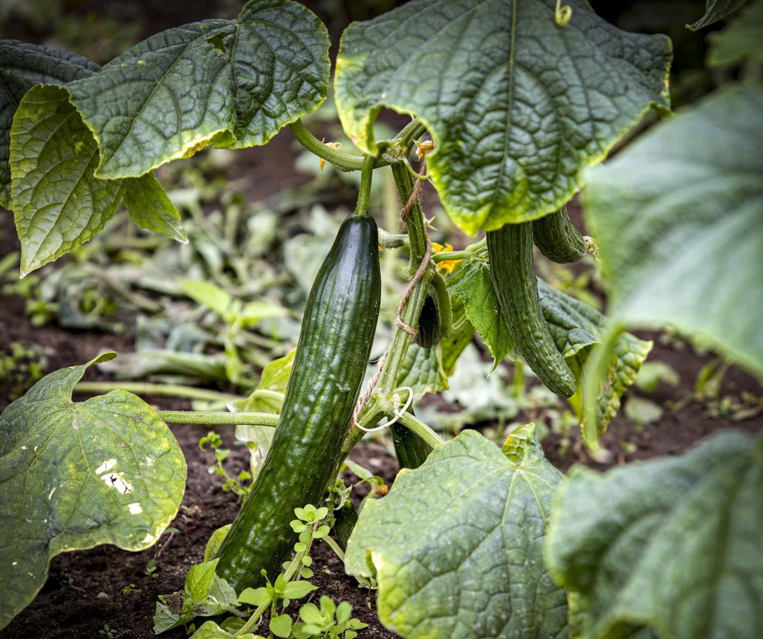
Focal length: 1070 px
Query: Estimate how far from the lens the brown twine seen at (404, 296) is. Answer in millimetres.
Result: It's 674mm away.
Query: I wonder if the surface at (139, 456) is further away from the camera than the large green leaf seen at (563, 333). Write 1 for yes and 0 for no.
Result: 0
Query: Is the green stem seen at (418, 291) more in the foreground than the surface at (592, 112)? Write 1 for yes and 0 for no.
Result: 0
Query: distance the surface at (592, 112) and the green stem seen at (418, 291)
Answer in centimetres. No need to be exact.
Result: My estimate is 17cm.
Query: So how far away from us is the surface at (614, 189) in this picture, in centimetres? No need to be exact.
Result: 47cm.
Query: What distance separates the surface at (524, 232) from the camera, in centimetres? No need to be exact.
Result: The depth is 64cm.
